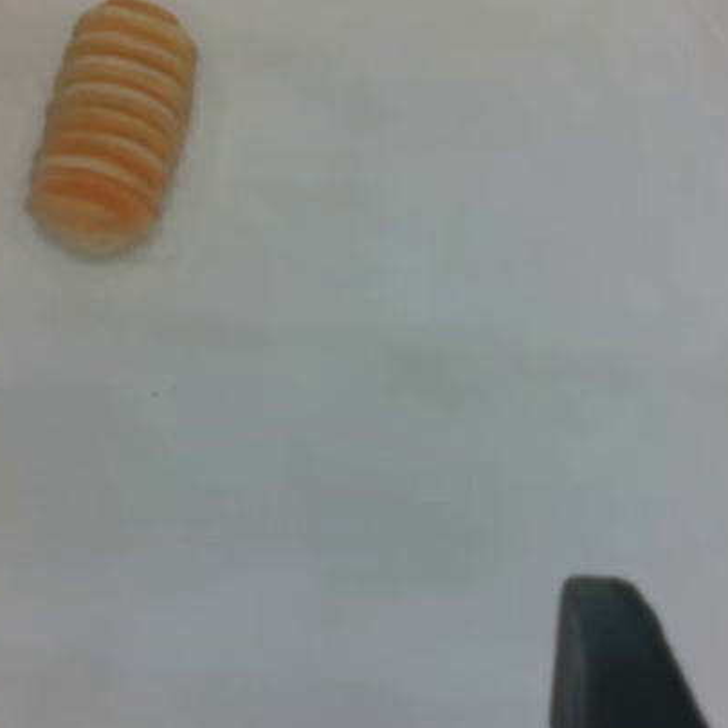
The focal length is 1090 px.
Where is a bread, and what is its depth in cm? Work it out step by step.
Location: (123, 96)
Endpoints: (50, 109), (180, 146)
Size in pixels = √((180 - 50)² + (146 - 109)²) = 135 px
Real size ≈ 6.2 cm
Depth = focal length · real size / size in pixels = 1090 · 6.2 / 135 = 50.1 cm
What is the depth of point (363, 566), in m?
0.452
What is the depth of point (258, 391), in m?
0.490
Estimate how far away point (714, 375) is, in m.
0.512
